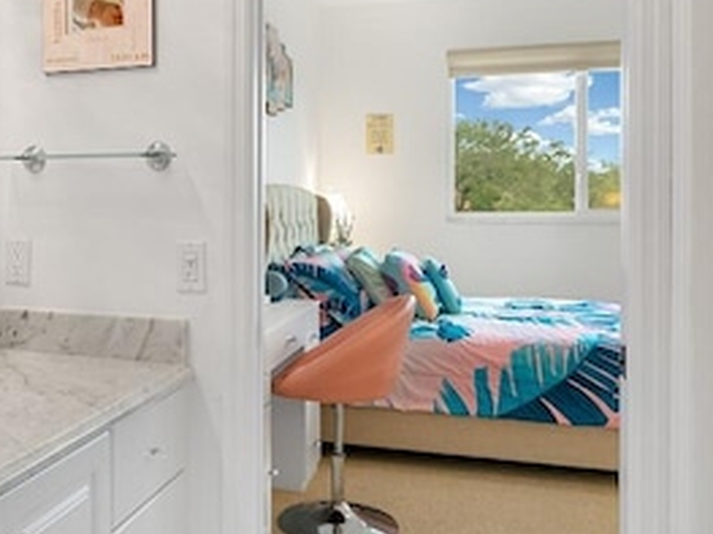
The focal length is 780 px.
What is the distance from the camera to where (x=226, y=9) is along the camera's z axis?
1.77m

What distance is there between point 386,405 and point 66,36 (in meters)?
2.51

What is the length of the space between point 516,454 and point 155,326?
8.04 ft

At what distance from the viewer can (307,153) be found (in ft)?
18.6

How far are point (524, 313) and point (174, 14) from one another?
3196mm

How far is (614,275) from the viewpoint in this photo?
230 inches

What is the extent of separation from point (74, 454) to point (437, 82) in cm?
496

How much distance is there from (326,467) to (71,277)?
2.21m

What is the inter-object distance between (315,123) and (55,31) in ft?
13.5

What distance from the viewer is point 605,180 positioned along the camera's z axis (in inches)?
230

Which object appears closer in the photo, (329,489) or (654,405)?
(654,405)

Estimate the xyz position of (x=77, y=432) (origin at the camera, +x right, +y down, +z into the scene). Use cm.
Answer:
(-49, 29, 133)

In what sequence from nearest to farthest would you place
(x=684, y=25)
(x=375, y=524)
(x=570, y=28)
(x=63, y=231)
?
(x=684, y=25) < (x=63, y=231) < (x=375, y=524) < (x=570, y=28)

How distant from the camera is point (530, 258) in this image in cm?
590

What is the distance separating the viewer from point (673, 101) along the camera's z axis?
1627 mm

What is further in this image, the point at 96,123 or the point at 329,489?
the point at 329,489

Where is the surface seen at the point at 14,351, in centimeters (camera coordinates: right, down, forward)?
(-88, 22, 191)

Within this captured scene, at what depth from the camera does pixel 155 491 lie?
1.70 metres

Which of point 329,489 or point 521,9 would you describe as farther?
point 521,9

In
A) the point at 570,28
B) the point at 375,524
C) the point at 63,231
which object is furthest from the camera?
the point at 570,28

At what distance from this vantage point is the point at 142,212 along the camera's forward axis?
1.85 metres

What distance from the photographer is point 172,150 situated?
5.97 ft

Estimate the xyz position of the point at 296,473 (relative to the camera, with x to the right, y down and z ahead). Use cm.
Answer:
(-28, 87, 344)
